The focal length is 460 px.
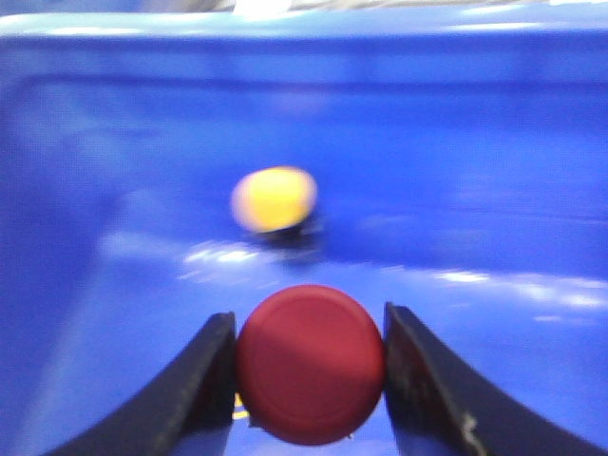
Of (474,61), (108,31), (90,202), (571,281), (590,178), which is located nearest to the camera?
(474,61)

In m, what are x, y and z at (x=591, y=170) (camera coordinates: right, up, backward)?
(0.140, 0.024, -0.233)

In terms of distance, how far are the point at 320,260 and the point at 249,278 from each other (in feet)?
0.162

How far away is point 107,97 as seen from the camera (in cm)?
24.8

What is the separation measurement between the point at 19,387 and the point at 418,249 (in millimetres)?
258

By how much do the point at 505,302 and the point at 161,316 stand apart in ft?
0.708

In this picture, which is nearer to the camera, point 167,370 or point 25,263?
point 167,370

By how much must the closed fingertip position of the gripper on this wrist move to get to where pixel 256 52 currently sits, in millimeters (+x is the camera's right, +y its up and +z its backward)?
(-22, 102, -82)

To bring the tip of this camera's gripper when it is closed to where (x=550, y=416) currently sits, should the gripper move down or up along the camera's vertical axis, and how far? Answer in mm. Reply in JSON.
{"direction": "down", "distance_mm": 72}

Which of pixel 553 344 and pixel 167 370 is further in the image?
pixel 553 344

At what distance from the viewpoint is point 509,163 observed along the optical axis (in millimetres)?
239

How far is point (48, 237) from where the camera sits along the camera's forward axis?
298 millimetres

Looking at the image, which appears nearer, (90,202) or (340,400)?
(340,400)

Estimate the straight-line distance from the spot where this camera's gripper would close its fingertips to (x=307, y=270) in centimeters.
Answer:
18.7

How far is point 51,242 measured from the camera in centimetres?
30.0

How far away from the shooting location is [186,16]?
202 millimetres

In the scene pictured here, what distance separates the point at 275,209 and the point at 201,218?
4.22 inches

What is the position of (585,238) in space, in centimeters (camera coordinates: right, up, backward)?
(16.4, -1.2, -27.6)

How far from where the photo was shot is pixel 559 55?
174 mm

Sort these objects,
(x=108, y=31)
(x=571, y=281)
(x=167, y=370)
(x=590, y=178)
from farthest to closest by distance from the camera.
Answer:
(x=571, y=281), (x=590, y=178), (x=108, y=31), (x=167, y=370)

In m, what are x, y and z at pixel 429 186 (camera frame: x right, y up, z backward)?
(0.071, 0.018, -0.272)

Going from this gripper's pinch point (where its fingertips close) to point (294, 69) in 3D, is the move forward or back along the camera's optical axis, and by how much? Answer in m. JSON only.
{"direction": "forward", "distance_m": 0.087}

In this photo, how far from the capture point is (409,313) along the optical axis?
10.9cm

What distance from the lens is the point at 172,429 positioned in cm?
6.9

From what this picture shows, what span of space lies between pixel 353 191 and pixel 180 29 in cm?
14.0

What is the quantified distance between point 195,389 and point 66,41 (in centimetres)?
19.7

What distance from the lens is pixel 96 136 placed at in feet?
0.940
